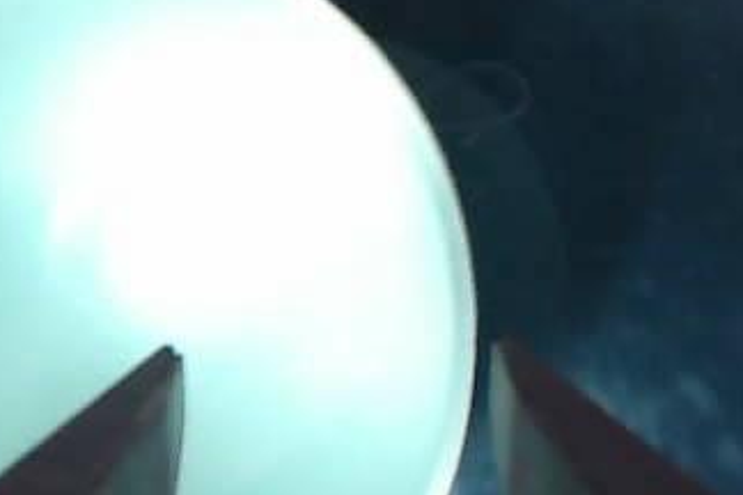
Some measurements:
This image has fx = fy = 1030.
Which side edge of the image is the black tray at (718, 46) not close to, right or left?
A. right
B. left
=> B
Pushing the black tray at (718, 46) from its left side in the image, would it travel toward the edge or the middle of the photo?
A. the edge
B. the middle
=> A
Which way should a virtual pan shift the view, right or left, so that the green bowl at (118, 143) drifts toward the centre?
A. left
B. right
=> A
